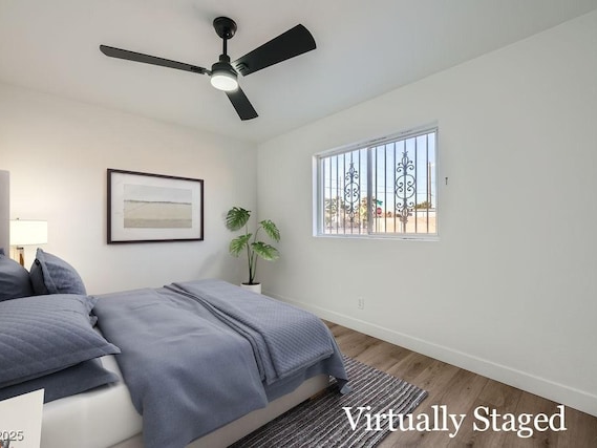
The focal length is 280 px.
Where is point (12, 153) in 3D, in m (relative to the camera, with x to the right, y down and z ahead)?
(-2.68, -0.66, 2.62)

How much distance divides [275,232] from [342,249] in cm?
108

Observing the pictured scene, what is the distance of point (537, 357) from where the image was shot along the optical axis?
6.20 feet

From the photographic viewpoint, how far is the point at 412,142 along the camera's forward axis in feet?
8.64

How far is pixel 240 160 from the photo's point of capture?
4216mm

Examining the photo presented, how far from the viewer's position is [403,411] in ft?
5.63

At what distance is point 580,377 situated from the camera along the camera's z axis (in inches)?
68.3

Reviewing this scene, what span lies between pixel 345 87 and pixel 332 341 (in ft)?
7.24

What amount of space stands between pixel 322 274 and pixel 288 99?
6.55 feet

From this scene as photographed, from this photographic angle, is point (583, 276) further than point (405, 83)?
No

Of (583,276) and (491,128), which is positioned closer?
(583,276)

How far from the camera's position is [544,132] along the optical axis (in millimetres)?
1861

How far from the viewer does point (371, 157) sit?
9.79ft

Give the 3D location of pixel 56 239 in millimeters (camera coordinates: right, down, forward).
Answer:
(-2452, 159, 2827)

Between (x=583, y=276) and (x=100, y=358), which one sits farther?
(x=583, y=276)

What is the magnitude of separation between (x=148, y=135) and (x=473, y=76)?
3.39 metres

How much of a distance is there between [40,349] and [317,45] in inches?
90.3

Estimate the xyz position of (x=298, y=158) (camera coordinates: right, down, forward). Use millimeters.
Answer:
(0, -861, 3691)

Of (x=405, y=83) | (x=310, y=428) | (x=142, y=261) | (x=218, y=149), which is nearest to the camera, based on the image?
(x=310, y=428)

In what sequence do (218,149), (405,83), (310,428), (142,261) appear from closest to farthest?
(310,428)
(405,83)
(142,261)
(218,149)

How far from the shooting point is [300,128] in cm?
364

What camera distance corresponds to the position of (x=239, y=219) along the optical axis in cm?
395

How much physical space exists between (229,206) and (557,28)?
367 cm
